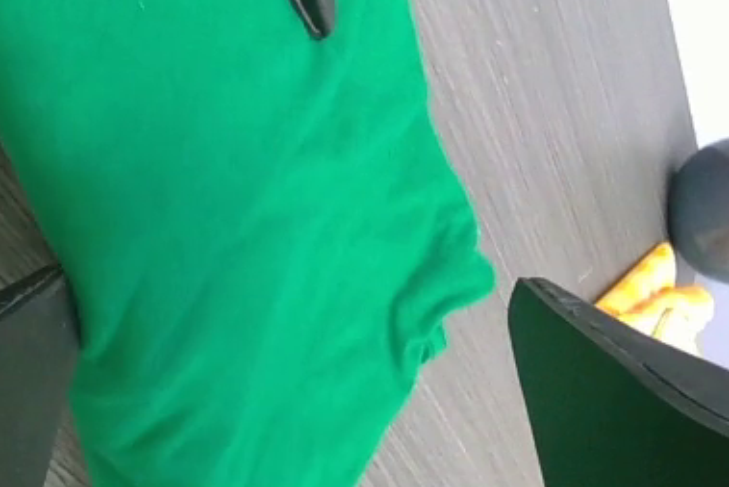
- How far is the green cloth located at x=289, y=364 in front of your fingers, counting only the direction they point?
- 0.03 metres
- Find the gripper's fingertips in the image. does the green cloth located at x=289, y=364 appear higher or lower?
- lower
